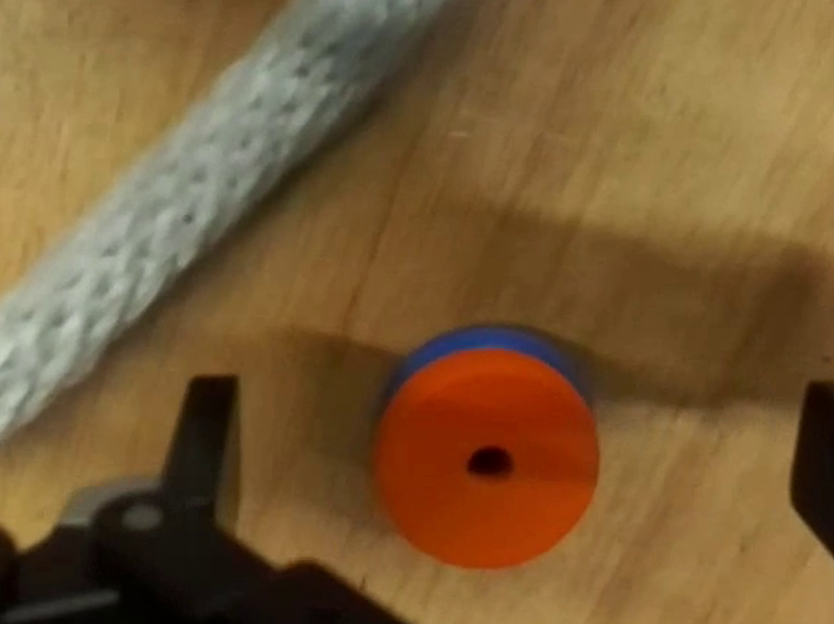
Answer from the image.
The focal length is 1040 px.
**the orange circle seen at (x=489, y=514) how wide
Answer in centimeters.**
3.8

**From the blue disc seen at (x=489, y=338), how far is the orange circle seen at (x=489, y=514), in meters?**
0.030

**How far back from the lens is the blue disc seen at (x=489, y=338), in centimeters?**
17.9

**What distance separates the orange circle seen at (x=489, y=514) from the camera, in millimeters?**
176

